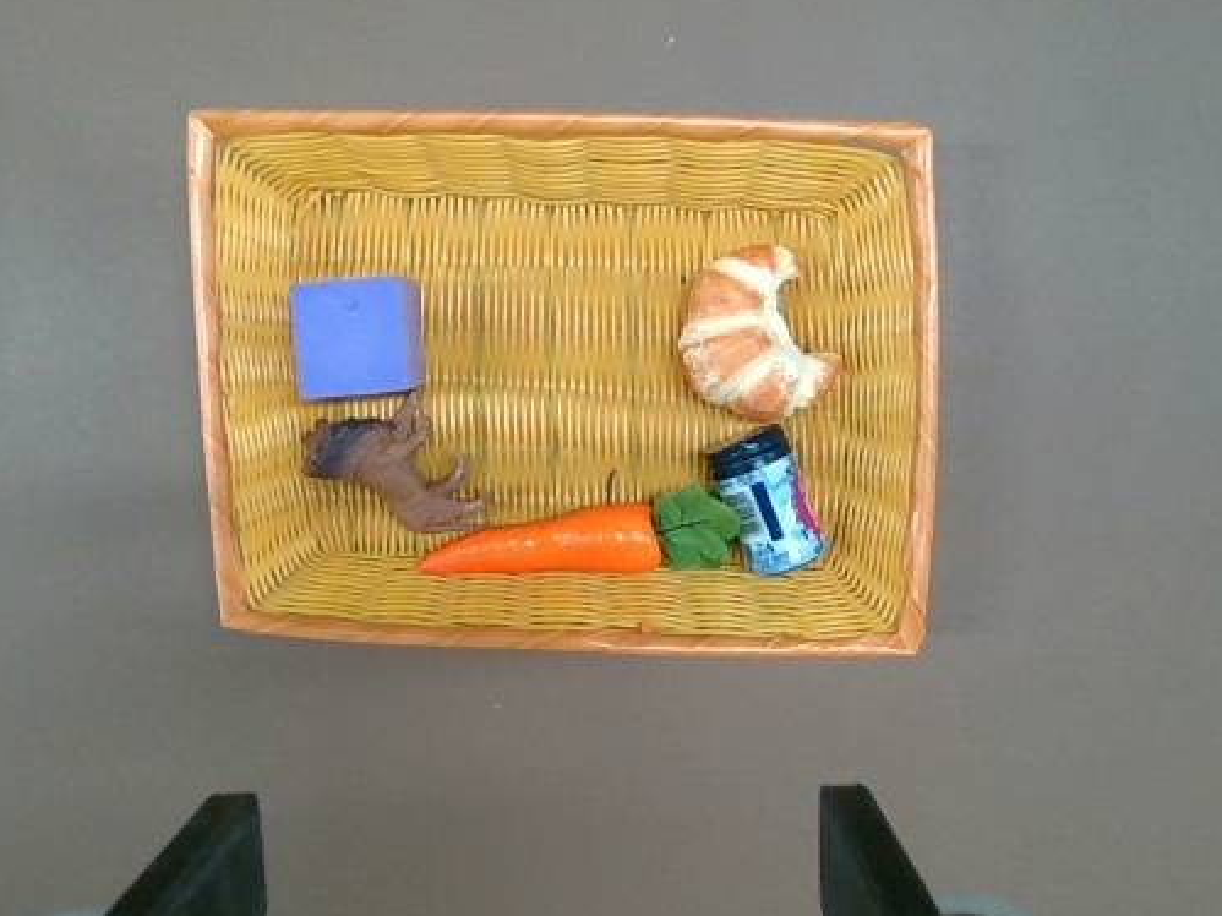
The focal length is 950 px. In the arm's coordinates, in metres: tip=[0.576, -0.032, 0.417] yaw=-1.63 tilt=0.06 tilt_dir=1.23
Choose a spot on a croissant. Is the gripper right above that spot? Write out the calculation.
Croissant: pixel (753, 329)
Where the gripper would land: (620, 488)
Gap right in the image ~ 0.074 m
Gap up in the image ~ 0.092 m
Image right, in the arm's axes = (cos(yaw), sin(yaw)) = (cos(-1.63), sin(-1.63)) = (-0.059, -0.998)
Image up, in the arm's axes = (-sin(yaw), cos(yaw)) = (0.998, -0.059)
Move = gap right * image right + gap up * image up = 0.074 * (-0.059, -0.998) + 0.092 * (0.998, -0.059) = (0.087, -0.079) m
New position = tip + move = (0.576, -0.032) + (0.087, -0.079) = (0.663, -0.111) m
Distance to move = sqrt(0.087**2 + (-0.079)**2) = 0.118 m
Lined up (within 0.02 m)? 0.118 >= 0.02, so no
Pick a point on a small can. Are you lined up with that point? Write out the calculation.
Small can: pixel (767, 498)
Where the gripper would land: (620, 488)
Gap right in the image ~ 0.082 m
Gap up in the image ~ -0.001 m
Image right, in the arm's axes = (cos(yaw), sin(yaw)) = (cos(-1.63), sin(-1.63)) = (-0.059, -0.998)
Image up, in the arm's axes = (-sin(yaw), cos(yaw)) = (0.998, -0.059)
Move = gap right * image right + gap up * image up = 0.082 * (-0.059, -0.998) + (-0.001) * (0.998, -0.059) = (-0.006, -0.082) m
New position = tip + move = (0.576, -0.032) + (-0.006, -0.082) = (0.570, -0.114) m
Distance to move = sqrt((-0.006)**2 + (-0.082)**2) = 0.082 m
Lined up (within 0.02 m)? 0.082 >= 0.02, so no
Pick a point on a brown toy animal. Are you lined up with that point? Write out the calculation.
Brown toy animal: pixel (390, 466)
Where the gripper would land: (620, 488)
Gap right in the image ~ -0.131 m
Gap up in the image ~ 0.016 m
Image right, in the arm's axes = (cos(yaw), sin(yaw)) = (cos(-1.63), sin(-1.63)) = (-0.059, -0.998)
Image up, in the arm's axes = (-sin(yaw), cos(yaw)) = (0.998, -0.059)
Move = gap right * image right + gap up * image up = -0.131 * (-0.059, -0.998) + 0.016 * (0.998, -0.059) = (0.024, 0.130) m
New position = tip + move = (0.576, -0.032) + (0.024, 0.130) = (0.600, 0.098) m
Distance to move = sqrt(0.024**2 + 0.130**2) = 0.132 m
Lined up (within 0.02 m)? 0.132 >= 0.02, so no
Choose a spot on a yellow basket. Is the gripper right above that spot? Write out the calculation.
Yellow basket: pixel (552, 155)
Where the gripper would land: (620, 488)
Gap right in the image ~ -0.034 m
Gap up in the image ~ 0.185 m
Image right, in the arm's axes = (cos(yaw), sin(yaw)) = (cos(-1.63), sin(-1.63)) = (-0.059, -0.998)
Image up, in the arm's axes = (-sin(yaw), cos(yaw)) = (0.998, -0.059)
Move = gap right * image right + gap up * image up = -0.034 * (-0.059, -0.998) + 0.185 * (0.998, -0.059) = (0.187, 0.023) m
New position = tip + move = (0.576, -0.032) + (0.187, 0.023) = (0.763, -0.009) m
Distance to move = sqrt(0.187**2 + 0.023**2) = 0.188 m
Lined up (within 0.02 m)? 0.188 >= 0.02, so no
